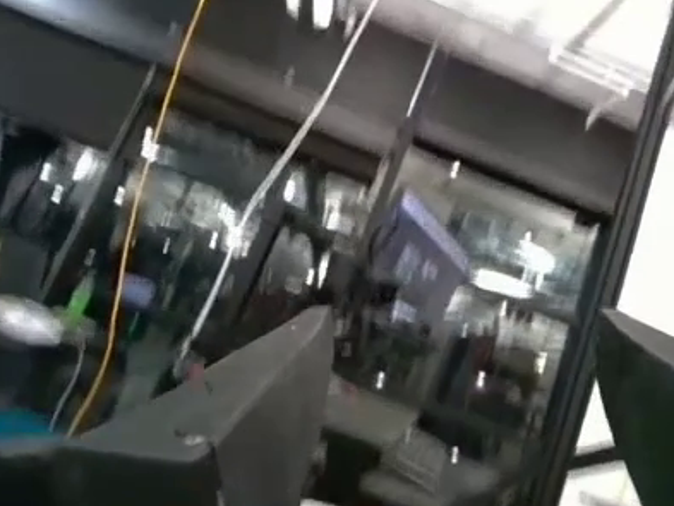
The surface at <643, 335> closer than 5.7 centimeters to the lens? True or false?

False

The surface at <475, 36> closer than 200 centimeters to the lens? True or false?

False

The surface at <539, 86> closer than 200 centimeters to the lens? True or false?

False

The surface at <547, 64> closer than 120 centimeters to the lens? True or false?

False

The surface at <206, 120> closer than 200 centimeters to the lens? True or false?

False

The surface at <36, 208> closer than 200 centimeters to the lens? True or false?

False

